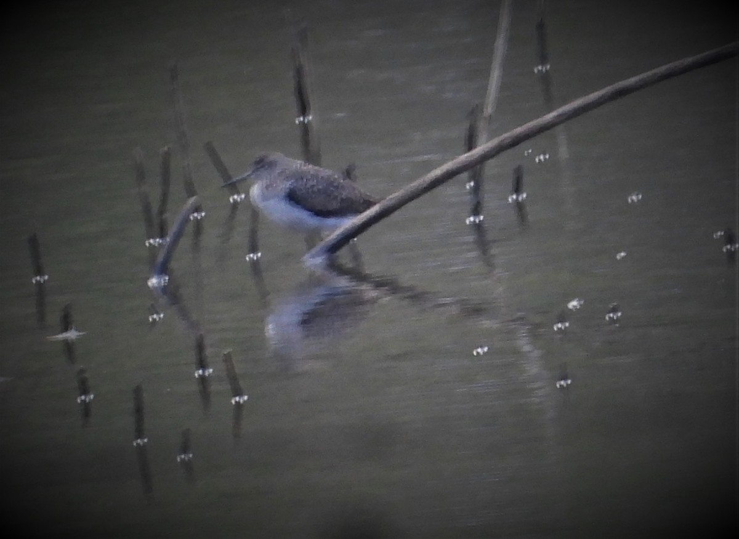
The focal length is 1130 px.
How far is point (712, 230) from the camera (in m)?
1.532
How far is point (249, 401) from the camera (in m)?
1.452
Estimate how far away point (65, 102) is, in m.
1.583
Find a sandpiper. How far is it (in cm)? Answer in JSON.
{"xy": [303, 194], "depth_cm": 158.0}
